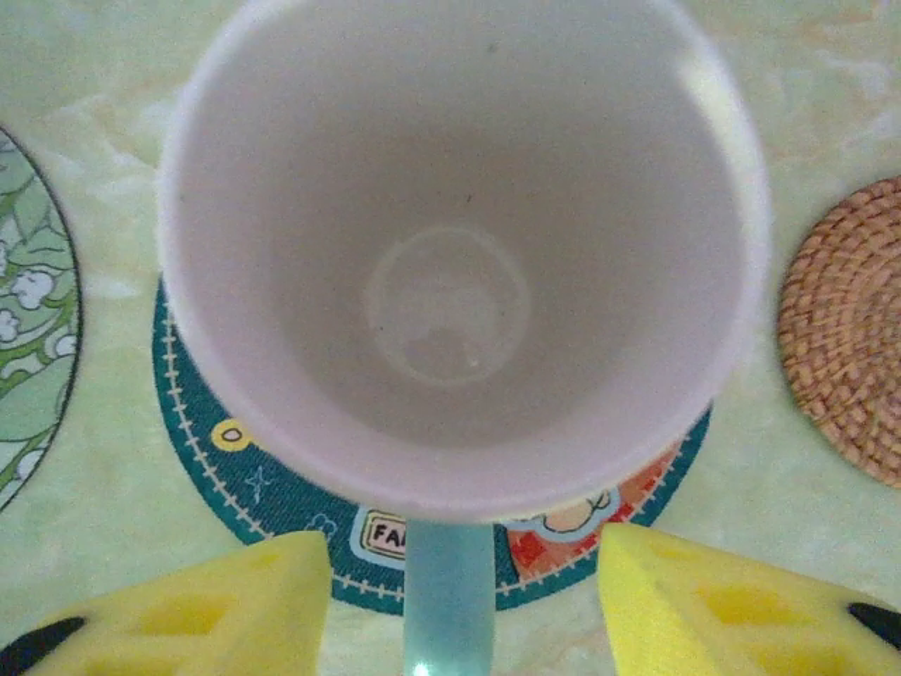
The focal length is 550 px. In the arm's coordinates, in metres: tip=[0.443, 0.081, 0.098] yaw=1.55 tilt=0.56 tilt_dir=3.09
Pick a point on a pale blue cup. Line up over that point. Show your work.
Pale blue cup: pixel (451, 282)
Spot straight below the gripper: (464, 553)
Error right in the picture ≈ -0.001 m
Error up in the picture ≈ 0.062 m
Picture right, in the arm's axes = (cos(yaw), sin(yaw)) = (cos(1.55), sin(1.55)) = (0.021, 1.000)
Picture up, in the arm's axes = (-sin(yaw), cos(yaw)) = (-1.000, 0.021)
Move = error right · picture right + error up · picture up = -0.001 · (0.021, 1.000) + 0.062 · (-1.000, 0.021) = (-0.062, 0.000) m
Target = tip + move = (0.443, 0.081) + (-0.062, 0.000) = (0.381, 0.081) m
Distance to move = √((-0.062)² + 0.000²) = 0.062 m
Already lined up (within 0.02 m)? 0.062 ≥ 0.02, so no
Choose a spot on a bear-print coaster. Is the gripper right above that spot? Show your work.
Bear-print coaster: pixel (240, 486)
Spot straight below the gripper: (464, 553)
Error right in the picture ≈ -0.068 m
Error up in the picture ≈ 0.002 m
Picture right, in the arm's axes = (cos(yaw), sin(yaw)) = (cos(1.55), sin(1.55)) = (0.021, 1.000)
Picture up, in the arm's axes = (-sin(yaw), cos(yaw)) = (-1.000, 0.021)
Move = error right · picture right + error up · picture up = -0.068 · (0.021, 1.000) + 0.002 · (-1.000, 0.021) = (-0.003, -0.068) m
Target = tip + move = (0.443, 0.081) + (-0.003, -0.068) = (0.440, 0.013) m
Distance to move = √((-0.003)² + (-0.068)²) = 0.068 m
Lined up (within 0.02 m)? 0.068 ≥ 0.02, so no
